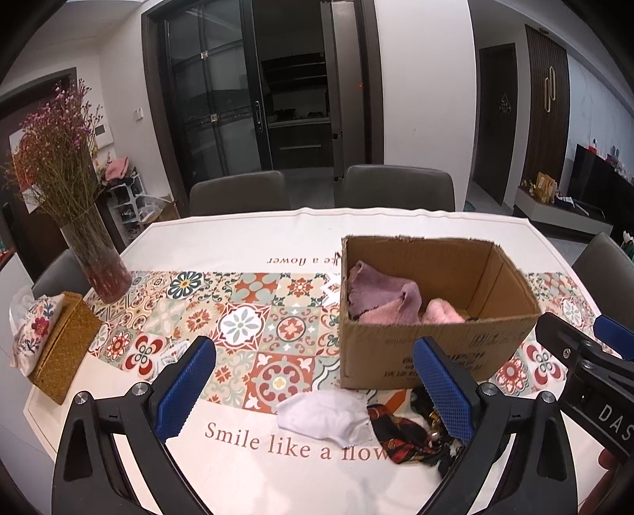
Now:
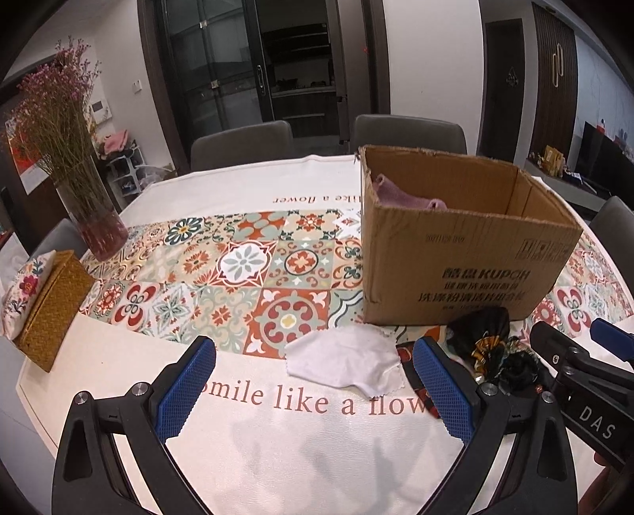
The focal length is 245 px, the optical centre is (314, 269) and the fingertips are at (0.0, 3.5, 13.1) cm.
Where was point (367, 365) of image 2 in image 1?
[341, 422]
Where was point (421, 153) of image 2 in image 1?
[398, 240]
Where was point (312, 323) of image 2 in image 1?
[298, 386]
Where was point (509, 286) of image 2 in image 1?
[465, 363]
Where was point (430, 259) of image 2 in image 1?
[390, 353]
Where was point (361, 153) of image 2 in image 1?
[343, 243]
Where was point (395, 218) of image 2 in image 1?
[360, 330]
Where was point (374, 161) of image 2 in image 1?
[354, 248]
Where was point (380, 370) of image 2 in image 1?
[352, 427]
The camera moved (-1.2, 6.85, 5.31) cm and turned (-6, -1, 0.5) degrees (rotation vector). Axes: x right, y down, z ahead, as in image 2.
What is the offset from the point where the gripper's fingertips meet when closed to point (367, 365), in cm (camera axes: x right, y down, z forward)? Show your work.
Same point in image 1: (341, 422)
Lens distortion: too large to triangulate
Depth by eye ≈ 23.1 cm
Right of the camera ≈ 5.4 cm
Down from the camera ≈ 9.7 cm
From the fingertips = (right, down, depth) - fingertips = (5.4, 9.7, 23.1) - (0.0, 3.5, 13.1) = (5.4, 6.2, 10.0) cm
Between the fingers? no
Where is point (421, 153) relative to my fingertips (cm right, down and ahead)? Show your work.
Same point in image 1: (398, 240)
Lens distortion: too large to triangulate
Depth by eye ≈ 25.2 cm
Right of the camera ≈ 13.0 cm
Down from the camera ≈ -14.1 cm
From the fingertips = (right, down, depth) - fingertips = (13.0, -14.1, 25.2) - (0.0, 3.5, 13.1) = (13.0, -17.6, 12.1) cm
Between the fingers? no
